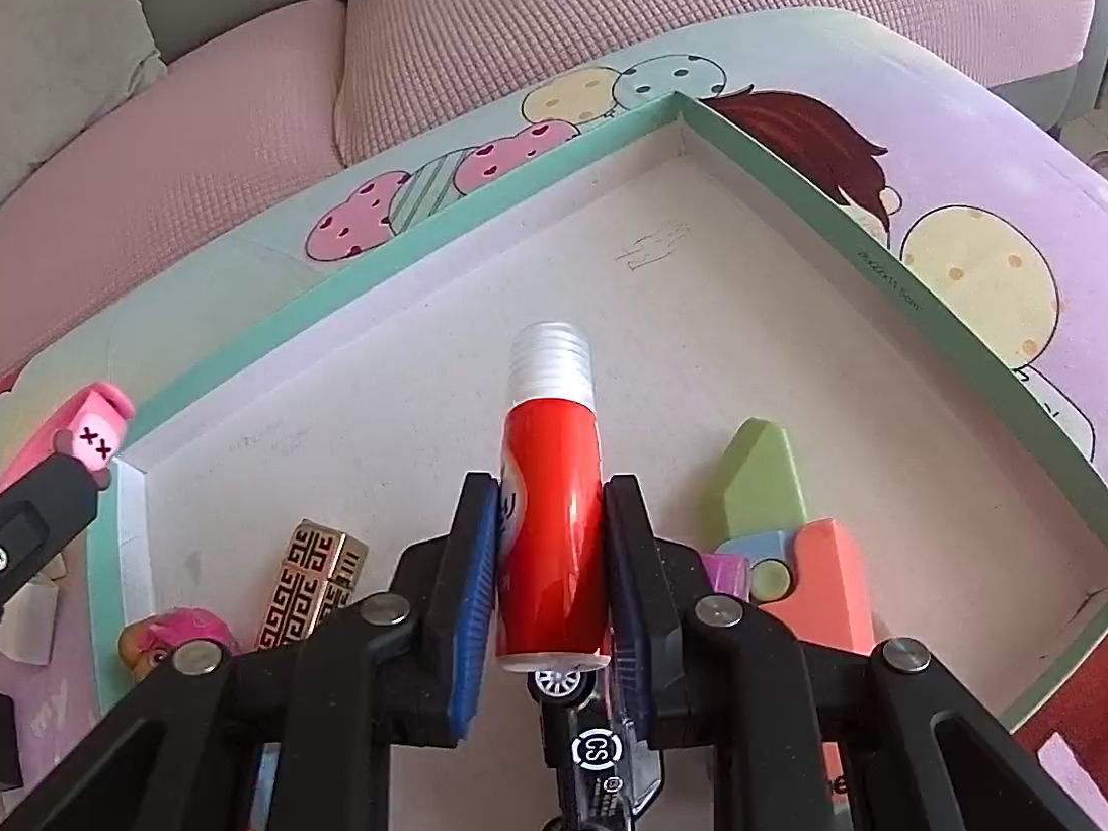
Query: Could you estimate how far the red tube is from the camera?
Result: 108 millimetres
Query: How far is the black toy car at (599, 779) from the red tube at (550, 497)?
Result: 65 millimetres
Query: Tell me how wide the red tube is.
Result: 18 millimetres
